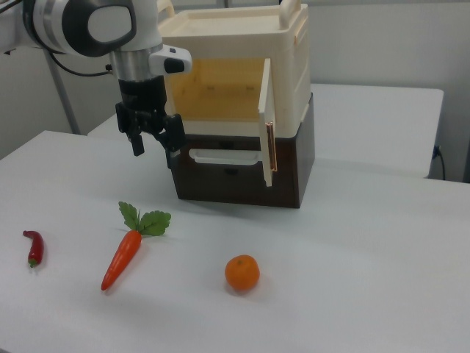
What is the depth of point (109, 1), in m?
0.610
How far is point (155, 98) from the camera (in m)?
0.744
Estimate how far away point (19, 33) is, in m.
0.649
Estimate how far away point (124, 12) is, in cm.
62.8
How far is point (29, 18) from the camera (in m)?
0.632
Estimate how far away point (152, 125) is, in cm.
77.2
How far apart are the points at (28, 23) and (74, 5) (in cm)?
10.1
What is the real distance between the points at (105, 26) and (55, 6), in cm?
6.7
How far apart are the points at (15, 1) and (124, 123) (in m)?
0.266
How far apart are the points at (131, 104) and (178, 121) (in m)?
0.081
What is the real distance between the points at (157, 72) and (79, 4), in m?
0.163
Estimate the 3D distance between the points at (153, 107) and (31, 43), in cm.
20.3
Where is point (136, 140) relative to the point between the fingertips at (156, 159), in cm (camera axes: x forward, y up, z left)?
0.5, 3.8, 3.8
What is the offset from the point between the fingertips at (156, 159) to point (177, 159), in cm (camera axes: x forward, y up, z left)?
-3.8, 0.0, -4.5
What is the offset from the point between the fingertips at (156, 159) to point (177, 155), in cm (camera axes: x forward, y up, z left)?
-4.1, 0.6, -4.5
